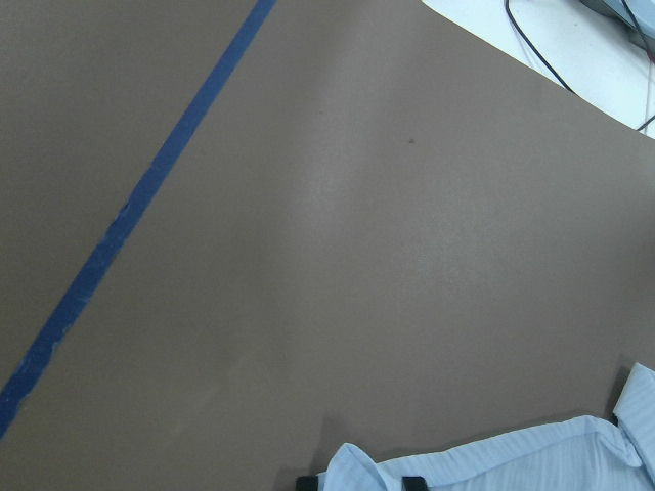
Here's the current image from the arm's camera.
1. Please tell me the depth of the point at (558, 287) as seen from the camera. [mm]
Approximately 299 millimetres.
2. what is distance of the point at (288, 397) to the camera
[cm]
I'd say 22.6 centimetres.
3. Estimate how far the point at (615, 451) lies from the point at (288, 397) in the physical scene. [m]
roughly 0.192 metres
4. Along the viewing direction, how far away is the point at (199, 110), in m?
Estimated at 0.261 metres.
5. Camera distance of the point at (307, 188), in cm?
Maybe 26.6 centimetres.
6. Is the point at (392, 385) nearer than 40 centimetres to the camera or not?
Yes.
